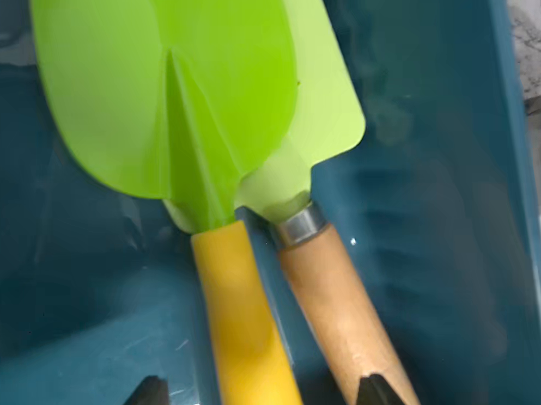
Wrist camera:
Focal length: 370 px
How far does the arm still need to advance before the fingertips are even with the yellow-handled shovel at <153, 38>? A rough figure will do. About 3 cm, forward only.
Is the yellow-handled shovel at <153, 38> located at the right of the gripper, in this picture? no
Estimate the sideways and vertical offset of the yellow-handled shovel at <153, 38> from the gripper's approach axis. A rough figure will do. Move the gripper 3 cm to the left and 8 cm up.
